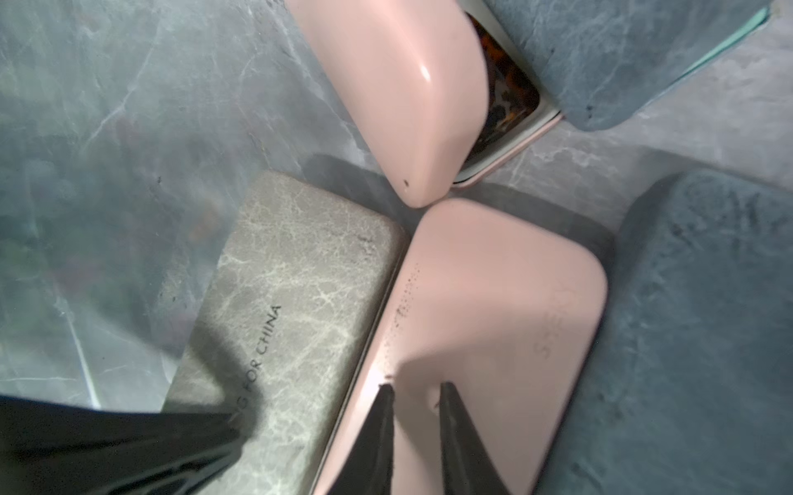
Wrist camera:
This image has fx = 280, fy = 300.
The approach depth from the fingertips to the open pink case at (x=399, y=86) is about 0.014 m.
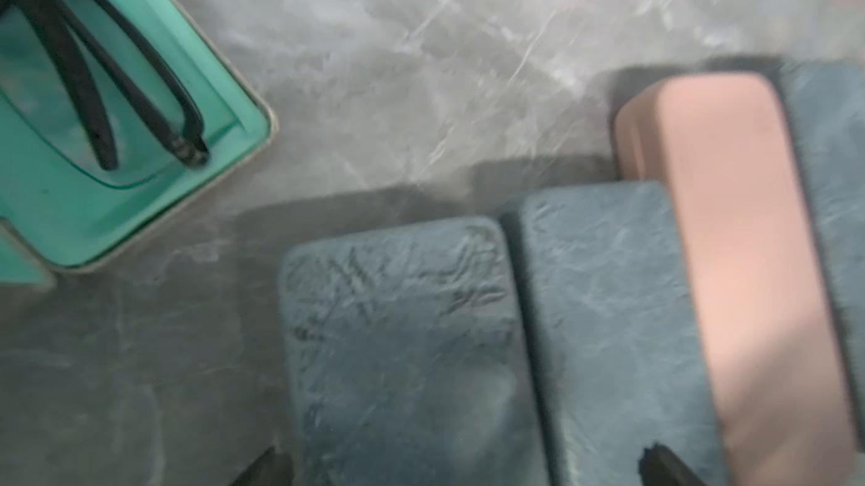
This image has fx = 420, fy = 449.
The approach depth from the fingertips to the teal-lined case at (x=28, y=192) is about 0.041 m.
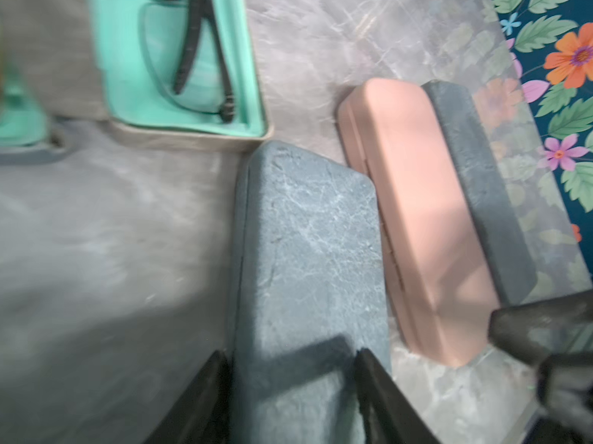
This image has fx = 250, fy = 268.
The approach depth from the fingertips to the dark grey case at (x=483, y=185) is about 0.115 m.
